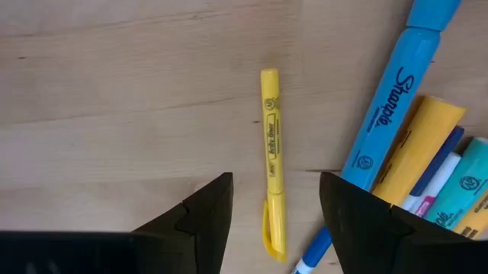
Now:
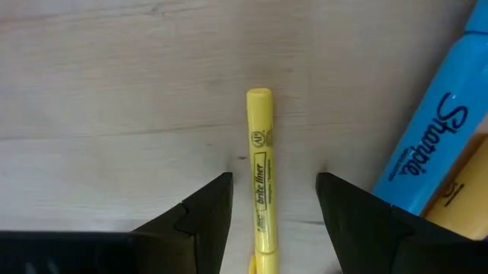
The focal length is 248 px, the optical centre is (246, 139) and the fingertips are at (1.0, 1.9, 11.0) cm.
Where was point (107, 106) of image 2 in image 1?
[157, 87]
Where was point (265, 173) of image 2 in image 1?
[275, 130]
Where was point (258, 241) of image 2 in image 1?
[269, 185]
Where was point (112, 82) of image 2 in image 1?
[161, 69]
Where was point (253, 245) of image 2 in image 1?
[266, 190]
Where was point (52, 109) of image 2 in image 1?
[115, 91]
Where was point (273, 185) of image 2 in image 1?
[281, 139]
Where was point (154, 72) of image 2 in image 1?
[193, 60]
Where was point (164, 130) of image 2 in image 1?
[199, 103]
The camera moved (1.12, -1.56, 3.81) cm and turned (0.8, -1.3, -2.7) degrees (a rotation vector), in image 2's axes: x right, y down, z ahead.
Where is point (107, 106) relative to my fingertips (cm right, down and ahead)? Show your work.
Same point in image 1: (157, 87)
Lens distortion: small
With the camera's turn undone = (157, 87) rotated by (-0.8, 1.3, 2.7) degrees = (166, 87)
Shift in x = 166 - 107 = 59 px
Pixels from centre = 166 - 246 = -80 px
Depth = (focal length × move right - pixels from centre × move ahead) / shift = (248 × 1.12 - (-80) × 3.81) / 59 = (277.76 - (-304.8)) / 59 = 582.56 / 59 = 9.9 cm
Right of the camera = (x - centre x) × depth / focal length = (107 - 246) × 9.9 / 248 = -5.5 cm
Down from the camera = (y - centre y) × depth / focal length = (106 - 139) × 9.9 / 248 = -1.3 cm
Offset = (right, down, depth) - fingertips = (-5.5, -1.3, 9.9) - (1.0, 1.9, 11.0) = (-6.5, -3.2, -1.1) cm
If I closed now, would that point be between the fingertips? no
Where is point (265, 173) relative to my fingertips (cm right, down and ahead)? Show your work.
Same point in image 1: (275, 130)
Lens distortion: small
With the camera's turn undone = (275, 130) rotated by (-0.8, 1.3, 2.7) degrees = (281, 135)
Shift in y = 135 - 173 = -38 px
Pixels from centre = 135 - 139 = -4 px
Depth = (focal length × move down - pixels from centre × move ahead) / shift = (248 × (-1.56) - (-4) × 3.81) / (-38) = (-386.88 - (-15.24)) / (-38) = -371.64 / (-38) = 9.8 cm
Right of the camera = (x - centre x) × depth / focal length = (265 - 246) × 9.8 / 248 = 0.8 cm
Down from the camera = (y - centre y) × depth / focal length = (173 - 139) × 9.8 / 248 = 1.3 cm
Offset = (right, down, depth) - fingertips = (0.8, 1.3, 9.8) - (1.0, 1.9, 11.0) = (-0.2, -0.6, -1.2) cm
If I closed now, would that point be between the fingertips? yes
